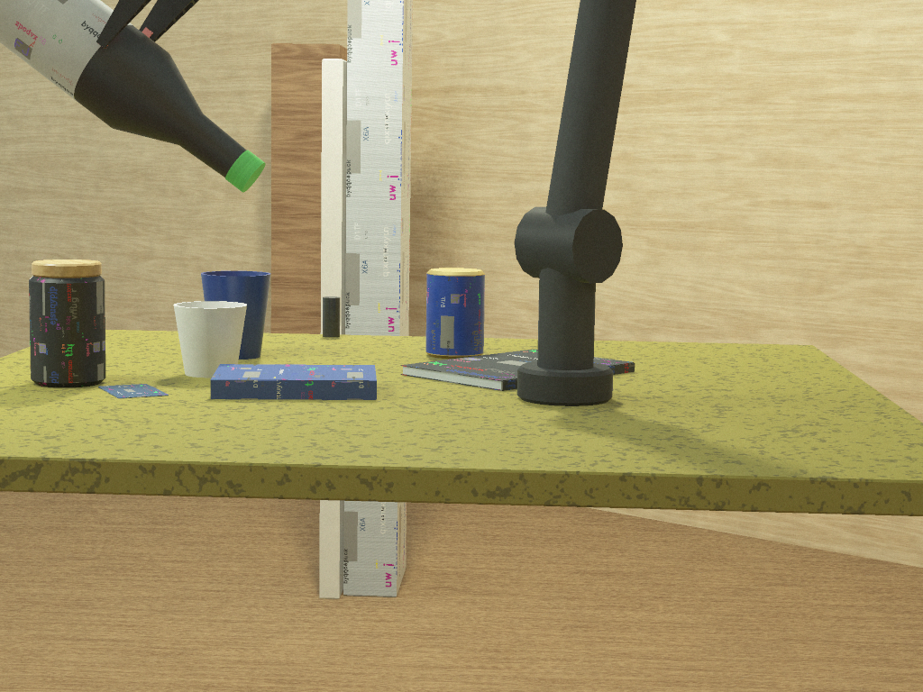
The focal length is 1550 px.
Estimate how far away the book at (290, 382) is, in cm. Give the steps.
Physical size ~ 17.1 cm
Endpoints: (211, 382), (376, 382)
Size in pixels = 376 - 211 = 165 px
Distance from the camera = focal length * physical size / size in pixels = 1550 * 17.1 / 165 = 160.6 cm
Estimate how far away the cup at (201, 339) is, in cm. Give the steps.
Physical size ~ 6.9 cm
Endpoints: (179, 339), (241, 339)
Size in pixels = 241 - 179 = 62 px
Distance from the camera = focal length * physical size / size in pixels = 1550 * 6.9 / 62 = 172.5 cm
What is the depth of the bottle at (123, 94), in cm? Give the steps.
Physical size ~ 7.4 cm
Endpoints: (103, 122), (160, 47)
Size in pixels = sqrt((160 - 103)**2 + (122 - 47)**2) = 94 px
Distance from the camera = focal length * physical size / size in pixels = 1550 * 7.4 / 94 = 122.0 cm
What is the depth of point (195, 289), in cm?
549.7
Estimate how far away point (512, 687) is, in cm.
302.2
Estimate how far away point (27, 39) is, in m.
1.219
